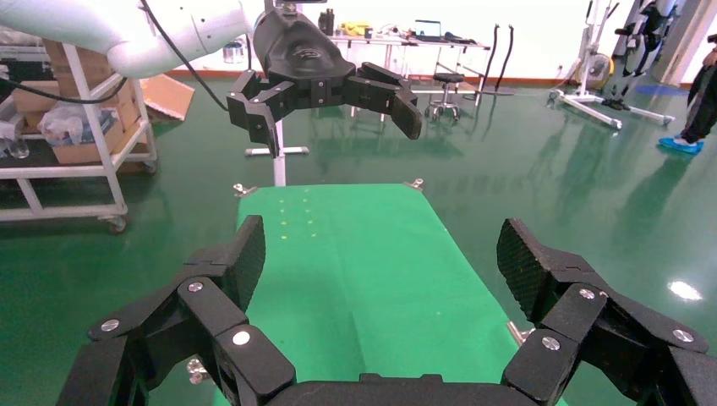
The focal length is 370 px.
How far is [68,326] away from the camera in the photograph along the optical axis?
6.011 ft

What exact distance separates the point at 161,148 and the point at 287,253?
3.266 m

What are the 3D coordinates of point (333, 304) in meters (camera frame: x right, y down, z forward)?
(-0.065, 0.231, 0.869)

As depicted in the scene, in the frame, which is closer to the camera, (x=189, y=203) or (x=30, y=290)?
(x=30, y=290)

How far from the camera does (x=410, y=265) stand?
988mm

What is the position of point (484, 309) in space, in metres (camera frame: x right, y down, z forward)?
(0.286, 0.237, 0.855)

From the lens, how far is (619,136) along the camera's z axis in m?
4.477

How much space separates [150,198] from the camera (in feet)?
9.418

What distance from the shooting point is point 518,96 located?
19.088ft

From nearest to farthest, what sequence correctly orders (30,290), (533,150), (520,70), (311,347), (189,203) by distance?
(311,347), (30,290), (189,203), (533,150), (520,70)

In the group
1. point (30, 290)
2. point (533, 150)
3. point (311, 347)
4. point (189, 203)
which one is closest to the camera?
point (311, 347)

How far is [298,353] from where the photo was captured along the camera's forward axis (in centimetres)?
75.5

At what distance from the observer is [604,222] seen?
297.4cm

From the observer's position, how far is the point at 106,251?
2.320 meters

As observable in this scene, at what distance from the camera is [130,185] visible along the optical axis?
302.9 cm

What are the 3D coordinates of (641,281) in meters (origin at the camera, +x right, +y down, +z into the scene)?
(1.863, 0.493, 2.427)

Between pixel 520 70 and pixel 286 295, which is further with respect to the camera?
pixel 520 70

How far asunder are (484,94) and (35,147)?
556.9 centimetres

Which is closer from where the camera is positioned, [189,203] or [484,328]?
[484,328]

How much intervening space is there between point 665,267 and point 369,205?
2.492 meters

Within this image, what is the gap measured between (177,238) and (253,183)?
0.871 meters

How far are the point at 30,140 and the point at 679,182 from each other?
17.960 feet

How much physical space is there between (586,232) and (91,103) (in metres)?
3.477
